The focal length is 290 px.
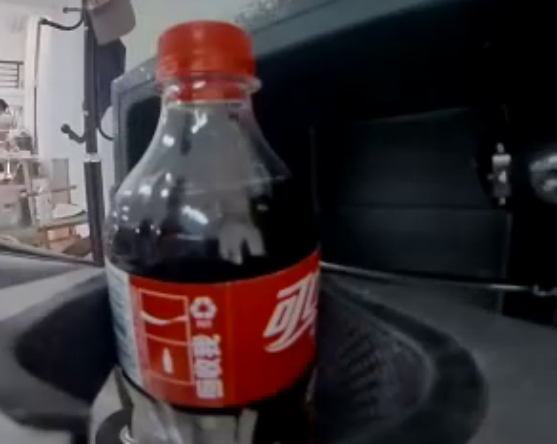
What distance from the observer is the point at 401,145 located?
393 millimetres

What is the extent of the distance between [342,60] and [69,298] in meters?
0.164

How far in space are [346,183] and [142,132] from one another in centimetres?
32.0

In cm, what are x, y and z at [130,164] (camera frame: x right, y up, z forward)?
(-13.7, 4.8, 24.2)

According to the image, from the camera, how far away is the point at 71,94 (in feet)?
5.727

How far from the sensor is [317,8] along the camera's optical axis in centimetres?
10.6

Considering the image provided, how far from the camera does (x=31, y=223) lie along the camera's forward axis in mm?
2481

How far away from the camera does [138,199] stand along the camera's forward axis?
2.47 inches

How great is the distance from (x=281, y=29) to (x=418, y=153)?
0.325 meters

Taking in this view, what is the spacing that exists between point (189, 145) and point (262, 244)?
2.9 cm

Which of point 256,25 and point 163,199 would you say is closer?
point 163,199

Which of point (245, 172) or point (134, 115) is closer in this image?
point (245, 172)

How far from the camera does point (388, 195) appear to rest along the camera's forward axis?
42.6 cm

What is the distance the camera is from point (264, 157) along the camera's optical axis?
73mm

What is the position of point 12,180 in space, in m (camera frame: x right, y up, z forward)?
(-2.856, 0.259, 2.331)

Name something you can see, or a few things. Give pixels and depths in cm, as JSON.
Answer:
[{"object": "cola bottle", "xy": [212, 275], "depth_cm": 6.0}]

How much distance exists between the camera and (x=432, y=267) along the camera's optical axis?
414 millimetres

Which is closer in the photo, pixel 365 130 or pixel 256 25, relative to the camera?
pixel 256 25
